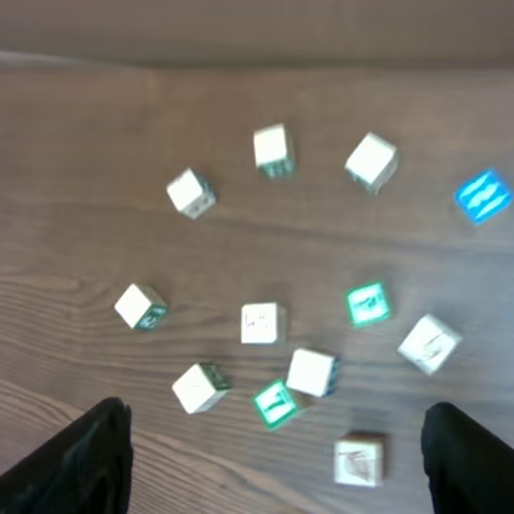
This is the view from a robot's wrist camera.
> Which side of the green-lettered cube at (139,306) do I nudge, left or right, so it ends up closer to the middle of the image?
Left
> Would the blue-D cube at (484,194) have to move leftward in the image to sit directly above or below the pale wooden cube at (189,190)?
Yes
> If the robot was trying to centre the block at (430,341), did its aim overshoot to the left?
Yes
> Taking horizontal pixel position as a number rising toward the right, does the green-lettered cube at (139,306) score higher than the block at (430,341)?
No
> After a left-right flip of the image, is the blue-D cube at (484,194) to the left or right of the pale wooden cube at (189,190)?
Left
